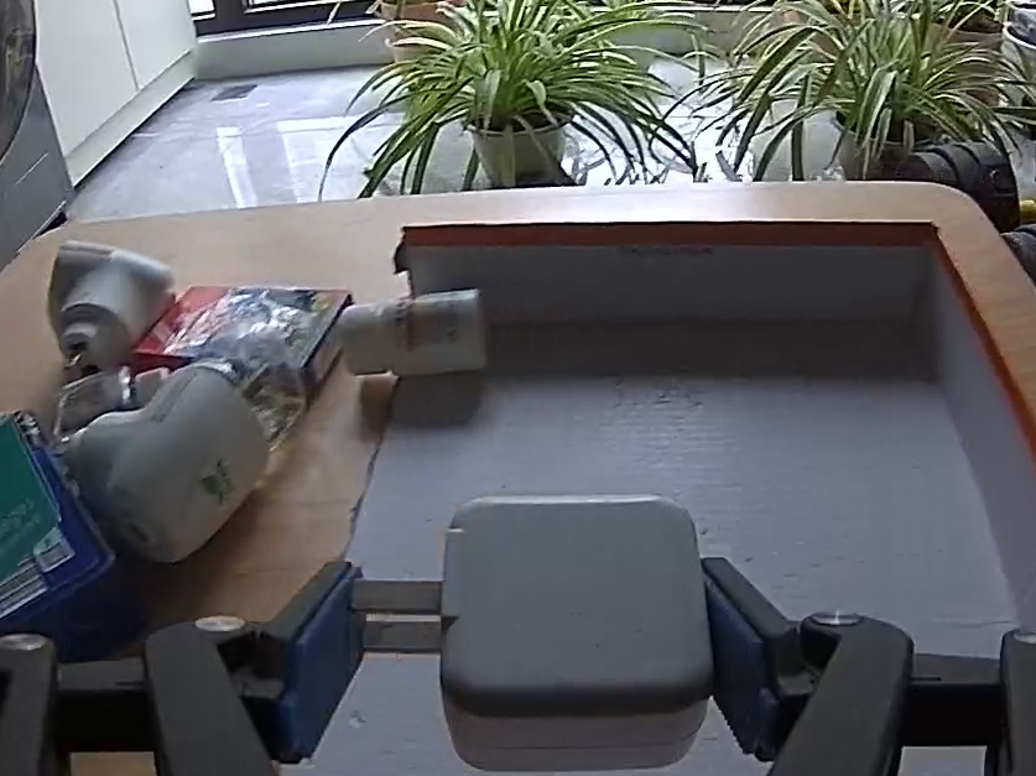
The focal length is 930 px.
With two side-by-side cameras at this spot, which would have the smaller pixel offset between views: the white charger or the small white bottle at (423, 336)?
The small white bottle
Imagine walking toward the camera from a point far beyond both objects along its line of sight. Which would you reach first, the white charger or the small white bottle at (423, 336)?
The small white bottle
Suppose the gripper picks items starting from the bottom of the frame and working up. Which of the white charger or the small white bottle at (423, 336) does it pick first?
The white charger
